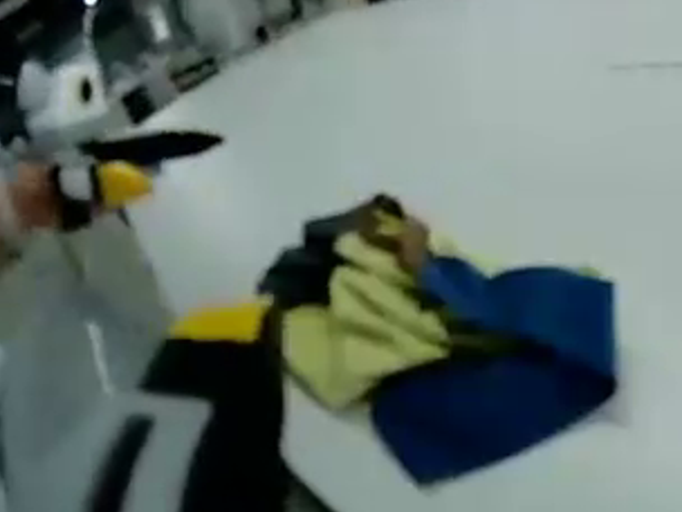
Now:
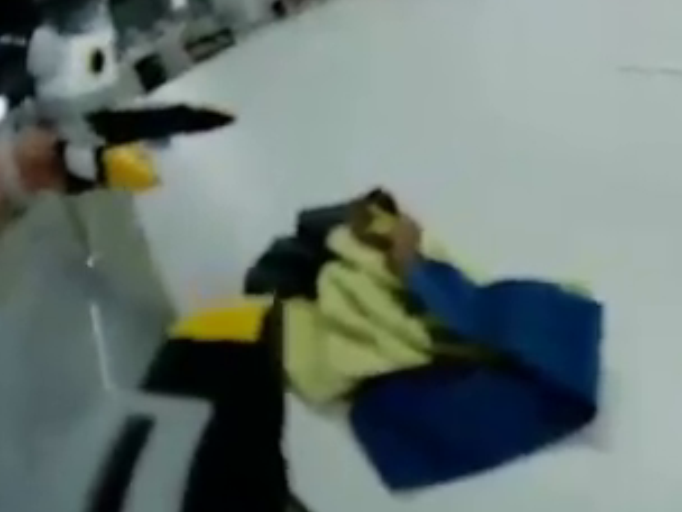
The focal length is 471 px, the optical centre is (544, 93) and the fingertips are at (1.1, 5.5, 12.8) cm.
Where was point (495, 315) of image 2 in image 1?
[510, 303]
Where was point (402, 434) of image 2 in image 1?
[424, 428]
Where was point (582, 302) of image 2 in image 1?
[595, 282]
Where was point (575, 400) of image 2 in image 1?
[595, 376]
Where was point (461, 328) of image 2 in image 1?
[477, 319]
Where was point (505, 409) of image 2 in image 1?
[525, 395]
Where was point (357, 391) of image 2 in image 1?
[377, 390]
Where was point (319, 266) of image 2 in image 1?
[330, 271]
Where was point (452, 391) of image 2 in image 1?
[471, 382]
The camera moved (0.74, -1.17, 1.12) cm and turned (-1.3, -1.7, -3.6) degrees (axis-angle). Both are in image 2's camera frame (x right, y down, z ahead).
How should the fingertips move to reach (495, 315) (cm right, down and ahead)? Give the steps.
Same point in image 1: (510, 303)
Lens distortion: too large to triangulate
Depth by eye ≈ 24.1 cm
Right of the camera ≈ -2.7 cm
Down from the camera ≈ 12.3 cm
From the fingertips = (right, down, depth) - fingertips = (-2.7, 12.3, 24.1) - (1.1, 5.5, 12.8) = (-3.8, 6.8, 11.3) cm
Between the fingers? no
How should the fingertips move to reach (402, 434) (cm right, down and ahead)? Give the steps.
Same point in image 1: (424, 428)
Lens distortion: too large to triangulate
Depth by eye ≈ 20.2 cm
Right of the camera ≈ -7.8 cm
Down from the camera ≈ 18.8 cm
From the fingertips = (right, down, depth) - fingertips = (-7.8, 18.8, 20.2) - (1.1, 5.5, 12.8) = (-8.9, 13.3, 7.4) cm
Between the fingers? no
